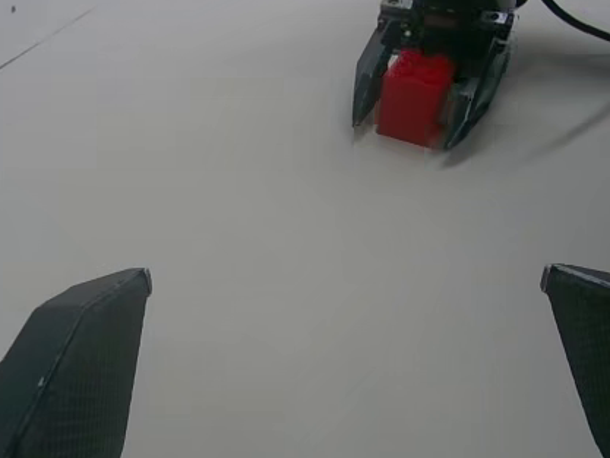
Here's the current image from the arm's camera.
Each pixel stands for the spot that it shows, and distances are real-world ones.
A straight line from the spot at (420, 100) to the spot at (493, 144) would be five centimetres long.
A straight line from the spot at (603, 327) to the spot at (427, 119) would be twenty-five centimetres long.
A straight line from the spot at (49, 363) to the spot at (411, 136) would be twenty-nine centimetres long.
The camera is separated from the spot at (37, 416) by six centimetres.
